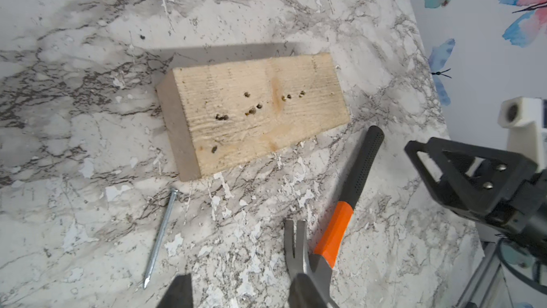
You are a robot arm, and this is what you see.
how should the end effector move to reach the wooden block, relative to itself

Move the gripper 0.2 centimetres right, 0.0 centimetres up and 14.6 centimetres forward.

